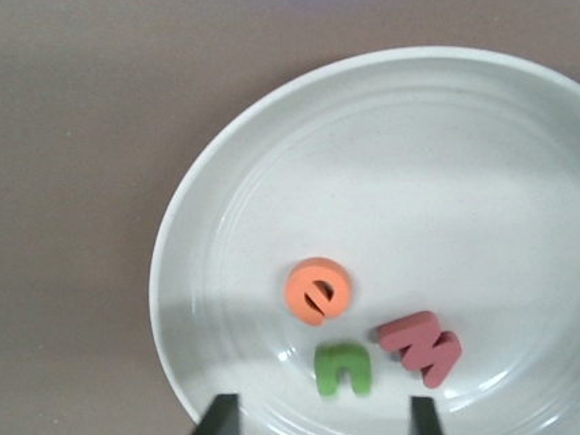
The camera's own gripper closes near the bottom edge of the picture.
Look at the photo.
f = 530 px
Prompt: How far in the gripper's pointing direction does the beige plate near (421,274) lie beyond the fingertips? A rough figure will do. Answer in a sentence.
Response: The forward distance from the fingertips along the tool axis to the beige plate near (421,274) is 5 centimetres.

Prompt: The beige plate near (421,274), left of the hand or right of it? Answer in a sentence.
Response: To reach the beige plate near (421,274), the hand has to go right.

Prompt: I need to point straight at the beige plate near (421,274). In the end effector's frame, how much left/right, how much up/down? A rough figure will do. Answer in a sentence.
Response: The alignment correction needed for the beige plate near (421,274) in the gripper frame is 4 centimetres right and 4 centimetres up.

